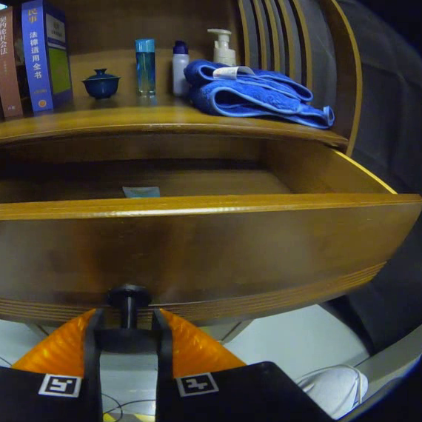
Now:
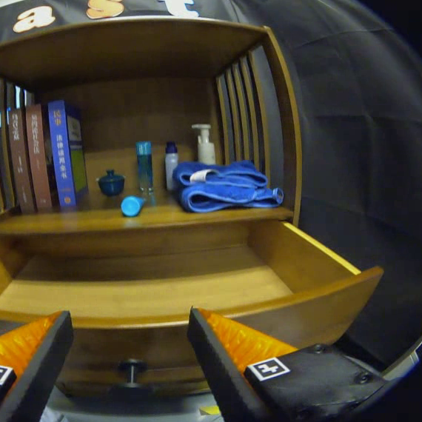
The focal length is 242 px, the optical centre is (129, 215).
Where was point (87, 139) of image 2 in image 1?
[73, 42]
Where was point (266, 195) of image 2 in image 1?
[313, 111]
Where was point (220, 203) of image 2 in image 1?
[255, 109]
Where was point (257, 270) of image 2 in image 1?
[290, 205]
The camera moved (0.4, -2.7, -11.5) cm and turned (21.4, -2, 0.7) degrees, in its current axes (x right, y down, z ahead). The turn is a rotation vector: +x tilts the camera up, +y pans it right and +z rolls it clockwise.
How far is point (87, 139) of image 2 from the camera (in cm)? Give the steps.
Same point in image 1: (73, 42)
Lens distortion: too large to triangulate
Depth by eye ≈ 68.1 cm
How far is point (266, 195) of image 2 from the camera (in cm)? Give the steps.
Same point in image 1: (313, 111)
Lens distortion: too large to triangulate
Depth by eye ≈ 35.1 cm
